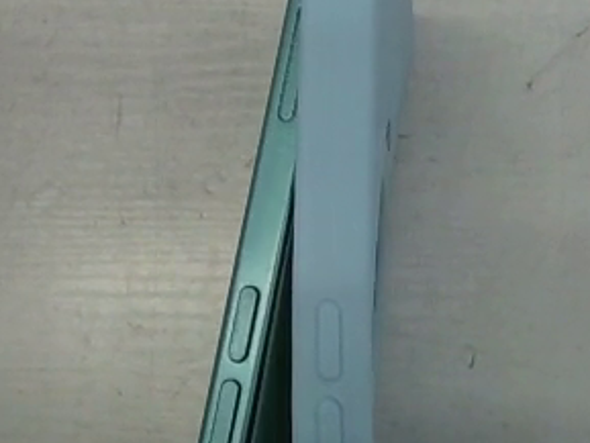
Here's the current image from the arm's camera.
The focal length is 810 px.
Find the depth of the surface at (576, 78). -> It's 19.6 cm away.
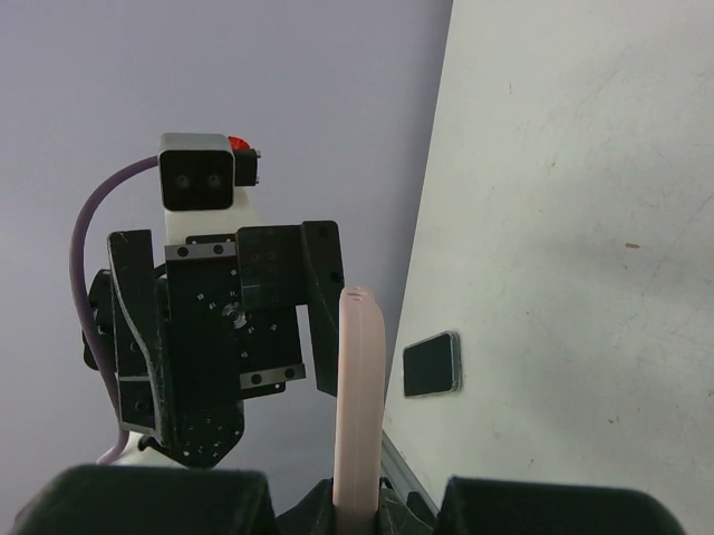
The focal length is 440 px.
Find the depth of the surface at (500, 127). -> It's 47.7 cm away.
